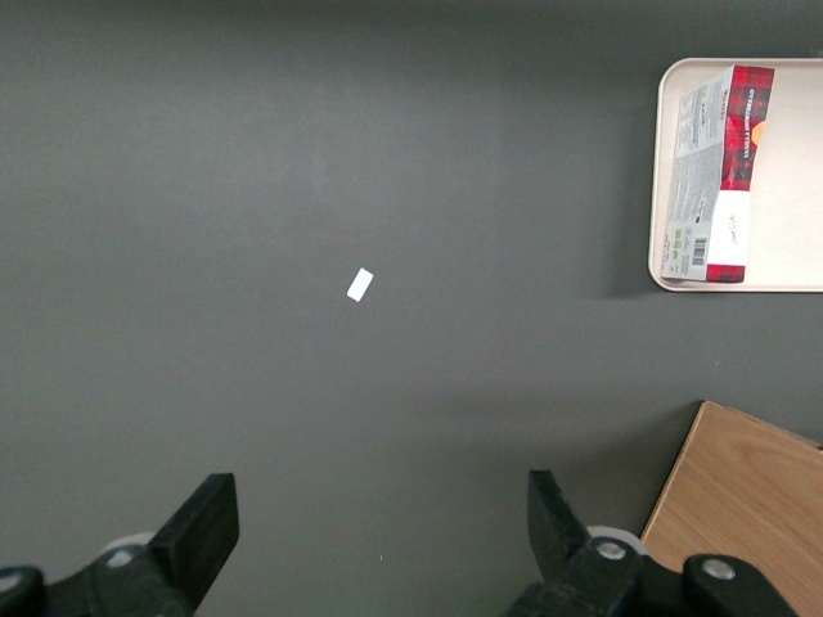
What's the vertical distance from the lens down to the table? 60.0 cm.
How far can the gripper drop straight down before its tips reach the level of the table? 44.4 cm.
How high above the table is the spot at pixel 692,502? 5.7 cm.
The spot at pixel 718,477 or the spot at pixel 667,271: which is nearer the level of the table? The spot at pixel 667,271.
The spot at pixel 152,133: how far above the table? 0.0 cm.
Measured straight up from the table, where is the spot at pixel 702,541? 9.1 cm.
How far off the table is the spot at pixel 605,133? 0.0 cm.
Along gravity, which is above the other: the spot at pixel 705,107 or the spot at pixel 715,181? The spot at pixel 715,181.
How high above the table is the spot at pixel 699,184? 6.5 cm.
